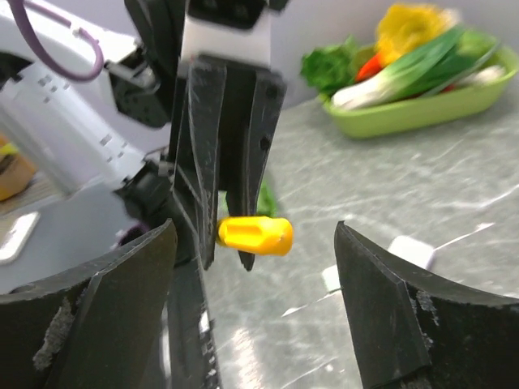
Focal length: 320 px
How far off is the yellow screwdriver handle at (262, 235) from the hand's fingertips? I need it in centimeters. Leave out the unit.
1.8
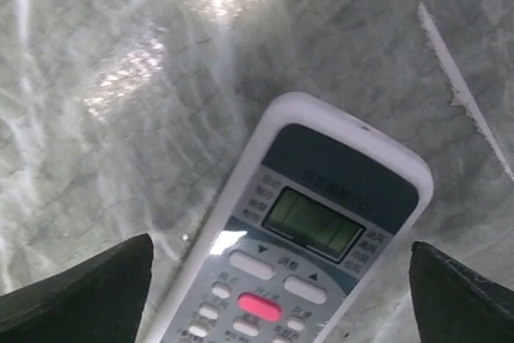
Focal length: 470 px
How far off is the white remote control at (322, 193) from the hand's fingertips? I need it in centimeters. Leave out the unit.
2.8
